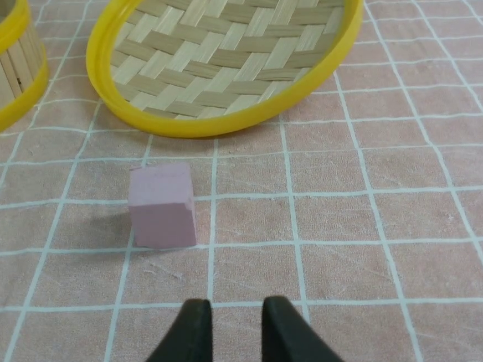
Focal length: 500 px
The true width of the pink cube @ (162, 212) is 0.035 m.
